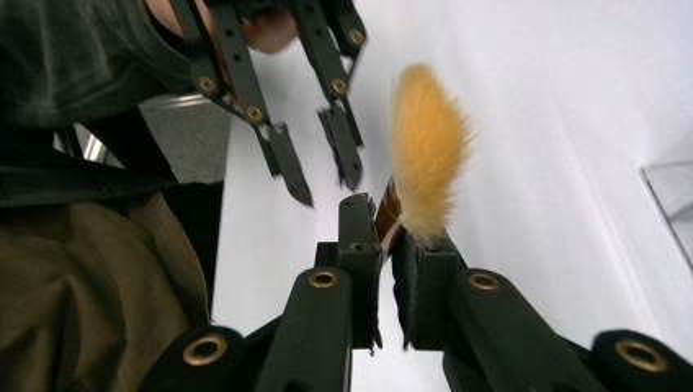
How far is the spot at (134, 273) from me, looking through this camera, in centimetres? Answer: 33.6
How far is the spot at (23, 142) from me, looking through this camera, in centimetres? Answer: 34.6
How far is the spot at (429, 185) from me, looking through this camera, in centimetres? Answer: 8.0
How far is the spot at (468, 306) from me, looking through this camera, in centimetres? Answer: 6.4
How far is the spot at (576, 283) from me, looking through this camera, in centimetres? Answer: 22.4
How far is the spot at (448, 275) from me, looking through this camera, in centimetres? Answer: 7.5
